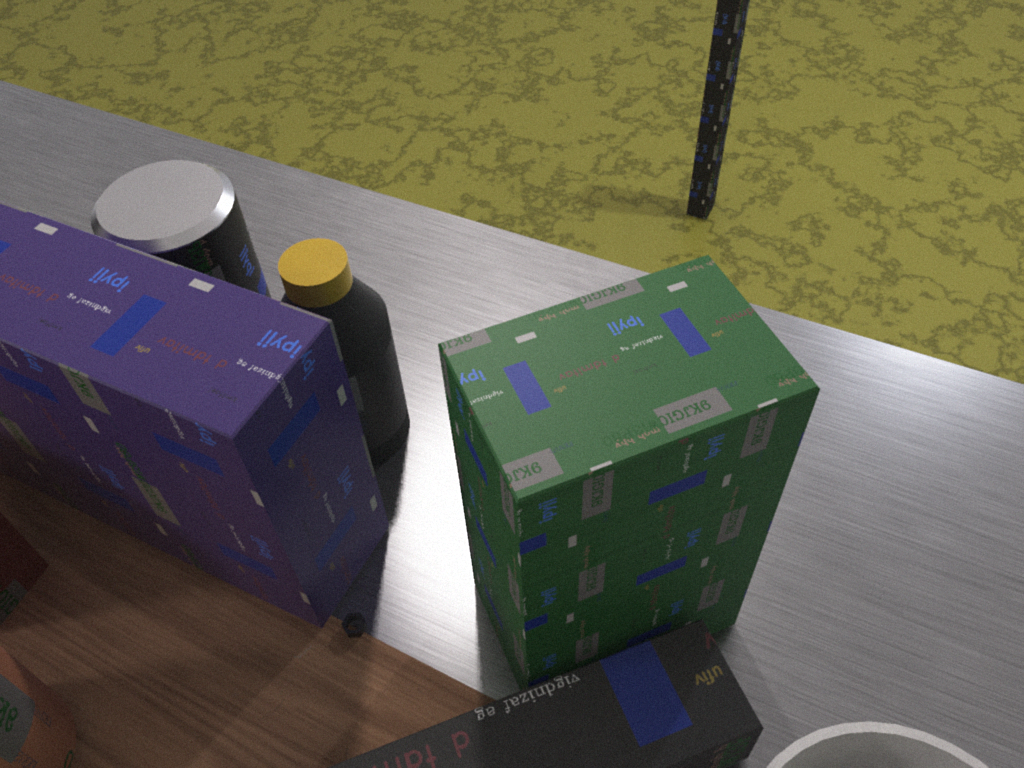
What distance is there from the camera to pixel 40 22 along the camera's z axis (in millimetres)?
2591

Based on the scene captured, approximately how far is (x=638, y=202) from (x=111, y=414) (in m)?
1.760

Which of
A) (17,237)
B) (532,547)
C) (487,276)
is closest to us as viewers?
(532,547)

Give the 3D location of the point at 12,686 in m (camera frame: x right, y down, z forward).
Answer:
(-0.184, 0.111, 0.330)

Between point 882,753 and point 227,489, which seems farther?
point 227,489

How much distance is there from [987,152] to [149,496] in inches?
85.07

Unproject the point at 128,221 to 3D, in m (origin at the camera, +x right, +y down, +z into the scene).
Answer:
(-0.174, -0.074, 0.406)

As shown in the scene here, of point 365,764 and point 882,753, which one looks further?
point 365,764

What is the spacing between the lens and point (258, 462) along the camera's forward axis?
0.312 meters

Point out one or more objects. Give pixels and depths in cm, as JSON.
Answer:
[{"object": "box", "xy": [621, 463], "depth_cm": 25.8}]

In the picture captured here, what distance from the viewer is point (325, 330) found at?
0.324 metres

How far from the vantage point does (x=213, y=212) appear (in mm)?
409

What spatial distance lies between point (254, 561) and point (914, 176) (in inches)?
78.35

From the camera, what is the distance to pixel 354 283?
0.401 metres

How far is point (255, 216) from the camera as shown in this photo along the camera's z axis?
595mm

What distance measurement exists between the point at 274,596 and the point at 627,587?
17.0cm

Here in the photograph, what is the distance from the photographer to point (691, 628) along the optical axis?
36.0cm

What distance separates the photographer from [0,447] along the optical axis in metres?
0.432
